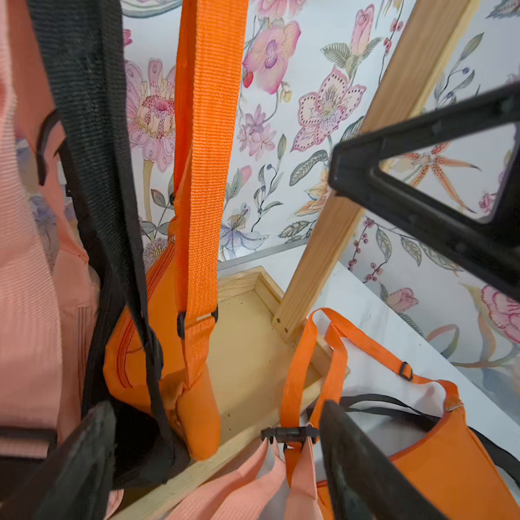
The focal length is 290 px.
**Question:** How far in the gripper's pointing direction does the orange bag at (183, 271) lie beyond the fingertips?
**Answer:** 3.3 inches

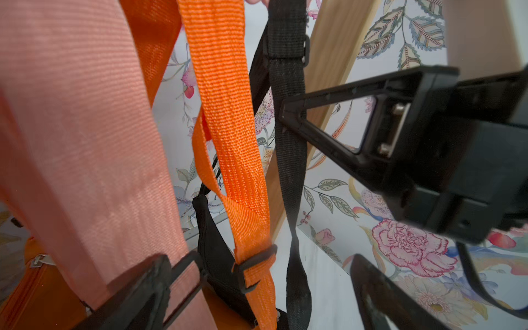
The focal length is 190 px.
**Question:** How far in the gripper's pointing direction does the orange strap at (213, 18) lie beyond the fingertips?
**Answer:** 1.1 inches

